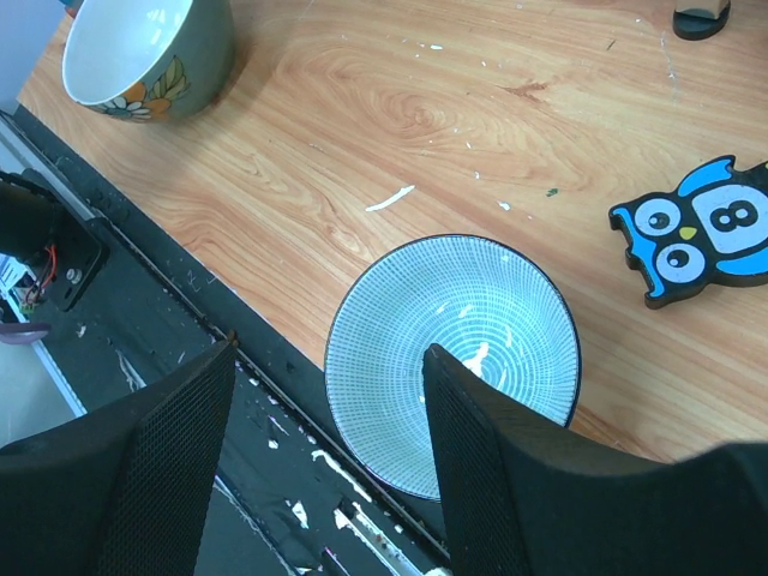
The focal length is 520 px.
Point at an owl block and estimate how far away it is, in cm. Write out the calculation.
Position in the image: (711, 233)
Opposite edges: (697, 169), (750, 286)
Size in pixels = √((750 − 697)² + (286 − 169)²) = 128 px
Actual size ≈ 5.4 cm
Distance from the camera = focal length × actual size / size in pixels = 520 × 5.4 / 128 = 21.9 cm
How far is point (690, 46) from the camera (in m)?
0.255
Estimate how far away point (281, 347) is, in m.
0.340
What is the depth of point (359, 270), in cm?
31.8
